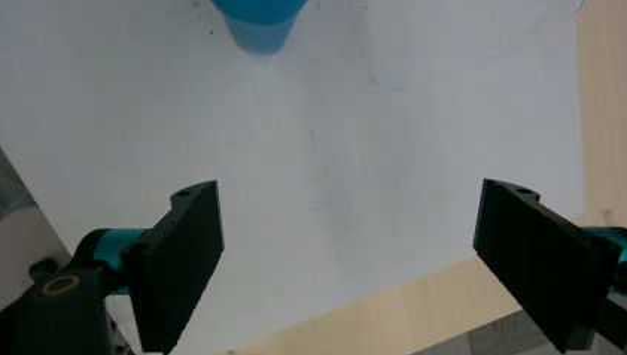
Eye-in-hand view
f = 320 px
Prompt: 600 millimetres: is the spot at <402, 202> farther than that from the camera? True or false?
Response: False

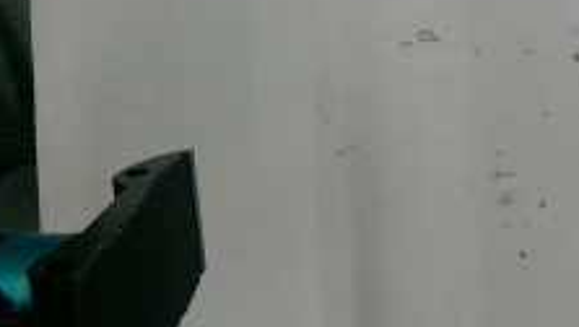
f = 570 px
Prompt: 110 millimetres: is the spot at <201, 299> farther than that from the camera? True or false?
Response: True

